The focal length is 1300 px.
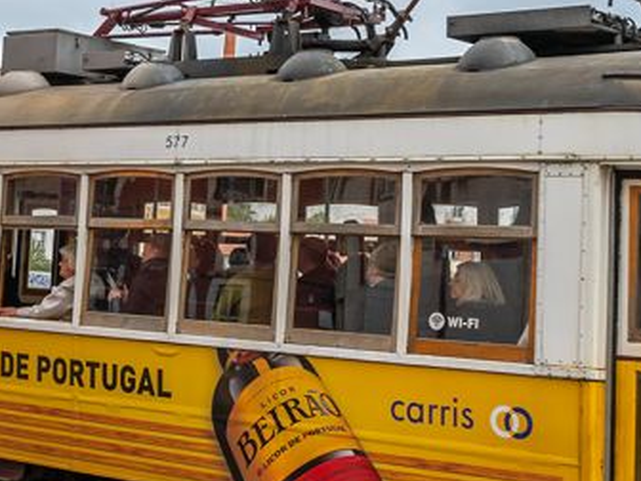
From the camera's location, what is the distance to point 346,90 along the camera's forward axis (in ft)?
25.3

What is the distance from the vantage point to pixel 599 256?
21.5 ft

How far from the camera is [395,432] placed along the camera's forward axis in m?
7.07

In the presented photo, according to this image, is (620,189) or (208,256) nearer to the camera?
(620,189)

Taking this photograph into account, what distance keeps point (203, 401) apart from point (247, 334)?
52 cm

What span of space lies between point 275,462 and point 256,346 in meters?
0.70

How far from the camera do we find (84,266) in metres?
8.74

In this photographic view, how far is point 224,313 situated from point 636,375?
2.66 meters

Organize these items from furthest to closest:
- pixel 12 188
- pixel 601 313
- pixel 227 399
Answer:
pixel 12 188
pixel 227 399
pixel 601 313

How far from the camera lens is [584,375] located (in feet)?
21.2

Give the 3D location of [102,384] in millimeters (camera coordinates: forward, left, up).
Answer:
(8524, 1423, -942)

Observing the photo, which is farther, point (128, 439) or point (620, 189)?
point (128, 439)

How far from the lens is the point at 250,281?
7.86 meters

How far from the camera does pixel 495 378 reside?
675 centimetres

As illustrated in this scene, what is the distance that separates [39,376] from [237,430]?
1845mm

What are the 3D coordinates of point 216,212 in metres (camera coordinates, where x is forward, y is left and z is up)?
(8.12, 0.64, 0.17)

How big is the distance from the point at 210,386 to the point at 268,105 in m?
1.74

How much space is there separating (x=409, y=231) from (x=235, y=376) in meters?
1.46

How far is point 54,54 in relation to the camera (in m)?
10.4

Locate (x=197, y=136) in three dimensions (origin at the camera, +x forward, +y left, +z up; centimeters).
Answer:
(825, 77, 65)

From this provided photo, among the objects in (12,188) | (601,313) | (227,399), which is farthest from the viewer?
(12,188)

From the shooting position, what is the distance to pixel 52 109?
924 cm

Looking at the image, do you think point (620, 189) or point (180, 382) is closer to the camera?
point (620, 189)
